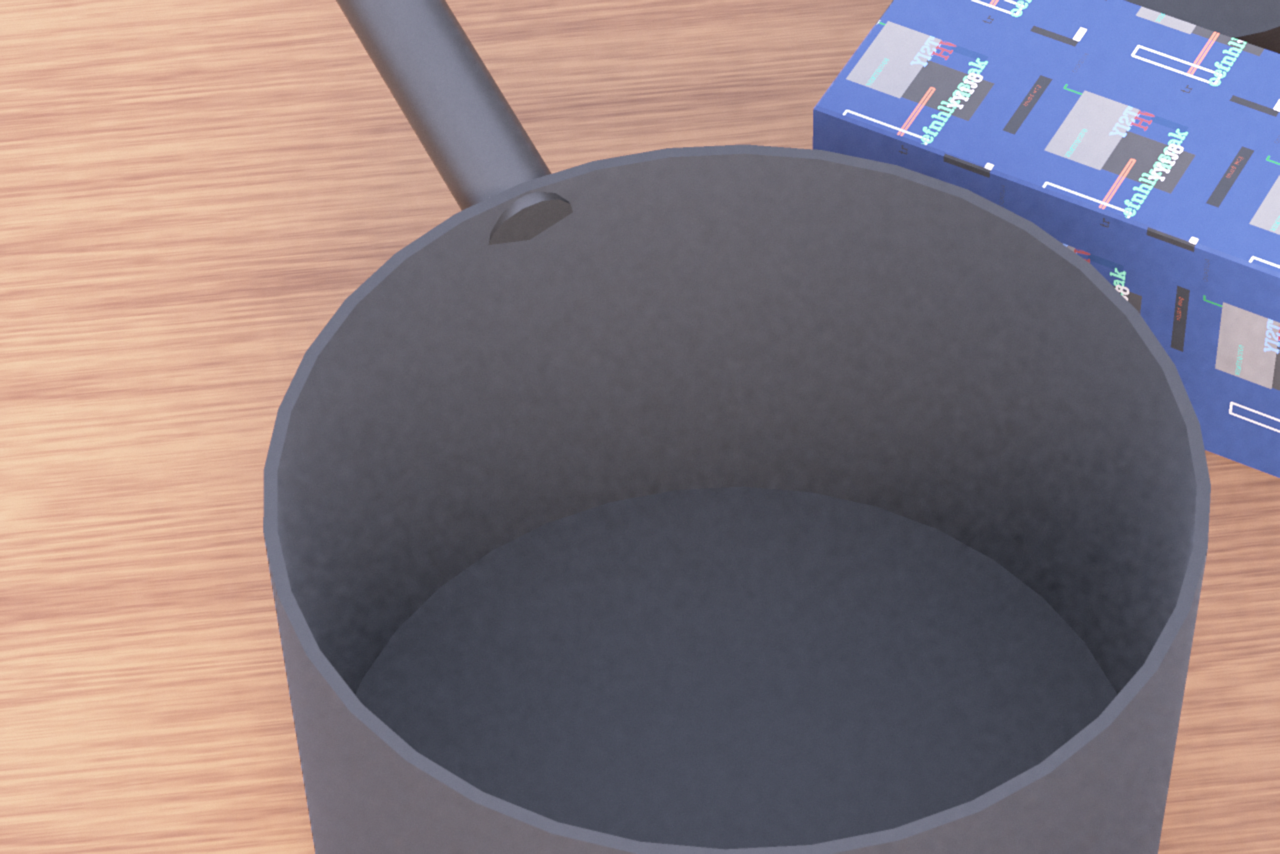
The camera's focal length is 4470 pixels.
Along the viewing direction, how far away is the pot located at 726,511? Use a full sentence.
From the look of it, the pot located at 726,511 is 42.7 inches from the camera.
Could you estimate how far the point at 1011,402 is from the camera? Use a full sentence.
The camera is separated from the point at 1011,402 by 40.6 inches.
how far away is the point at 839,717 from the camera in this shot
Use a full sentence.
Measured from the camera, the point at 839,717 is 41.0 inches away.
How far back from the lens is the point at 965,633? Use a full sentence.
The z-distance from the camera to the point at 965,633 is 41.7 inches.
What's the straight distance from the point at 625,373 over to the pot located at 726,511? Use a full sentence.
The 3D distance between the point at 625,373 and the pot located at 726,511 comes to 2.0 inches.
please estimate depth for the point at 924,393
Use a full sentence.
From the viewpoint of this photo, the point at 924,393 is 41.3 inches away.
